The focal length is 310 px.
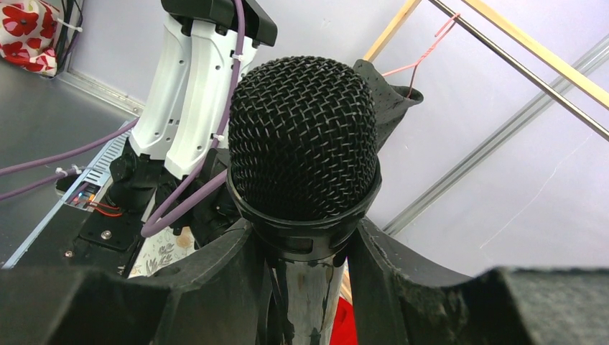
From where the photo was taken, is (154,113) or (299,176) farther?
(154,113)

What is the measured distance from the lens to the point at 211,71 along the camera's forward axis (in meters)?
0.331

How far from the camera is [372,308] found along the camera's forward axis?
0.270ft

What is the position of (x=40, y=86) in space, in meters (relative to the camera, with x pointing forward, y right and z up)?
(0.618, -0.537, 0.180)

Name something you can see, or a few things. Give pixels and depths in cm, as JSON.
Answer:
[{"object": "black mic", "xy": [305, 136], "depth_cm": 8.5}]

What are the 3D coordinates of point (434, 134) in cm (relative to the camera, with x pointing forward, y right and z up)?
(86.0, 35.1, 11.5)

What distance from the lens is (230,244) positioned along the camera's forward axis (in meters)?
0.097

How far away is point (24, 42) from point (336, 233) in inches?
31.55

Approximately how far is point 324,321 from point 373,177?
7.7 cm

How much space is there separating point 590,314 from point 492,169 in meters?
0.958

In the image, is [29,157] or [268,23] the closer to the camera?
[268,23]

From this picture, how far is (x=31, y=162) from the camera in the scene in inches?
19.27

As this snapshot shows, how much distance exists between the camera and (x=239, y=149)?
0.096 m

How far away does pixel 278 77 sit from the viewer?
9.2 centimetres

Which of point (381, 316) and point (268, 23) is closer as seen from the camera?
point (381, 316)

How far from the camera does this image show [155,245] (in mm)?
527

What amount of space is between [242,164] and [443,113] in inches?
32.85

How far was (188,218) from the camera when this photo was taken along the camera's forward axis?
36.0cm
